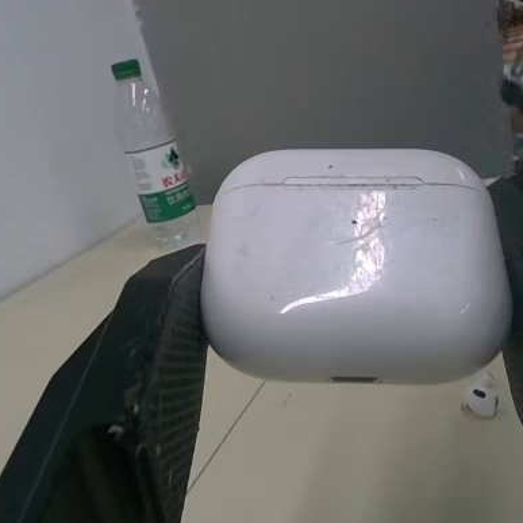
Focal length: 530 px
please estimate depth for the earbud case
Measure in centimeters. Answer: 8.4 centimeters.
Could you tell me the width of the earbud case in centimeters? Answer: 4.9 centimeters.
